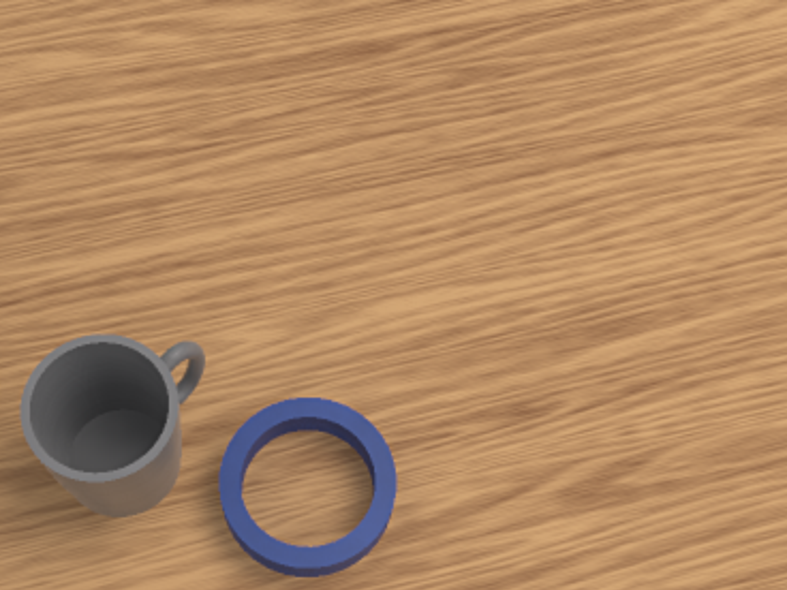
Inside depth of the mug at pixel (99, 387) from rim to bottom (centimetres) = 9
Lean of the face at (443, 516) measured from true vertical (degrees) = 90
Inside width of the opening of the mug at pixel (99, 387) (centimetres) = 7
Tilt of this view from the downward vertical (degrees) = 25
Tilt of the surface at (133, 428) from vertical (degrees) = 90
